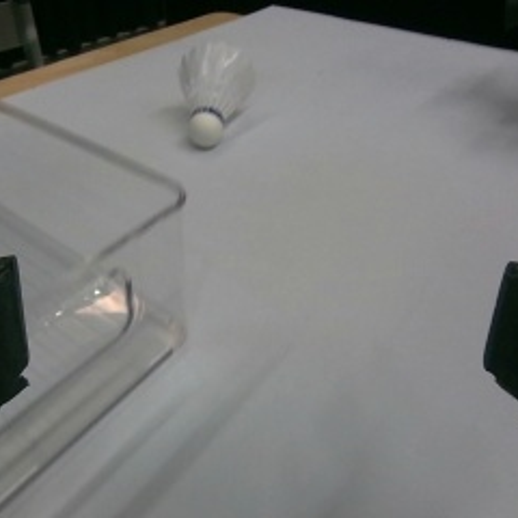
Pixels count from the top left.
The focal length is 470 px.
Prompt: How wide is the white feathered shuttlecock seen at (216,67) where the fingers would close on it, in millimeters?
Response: Something like 51mm.

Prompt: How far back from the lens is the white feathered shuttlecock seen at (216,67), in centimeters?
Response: Close to 36.1cm.

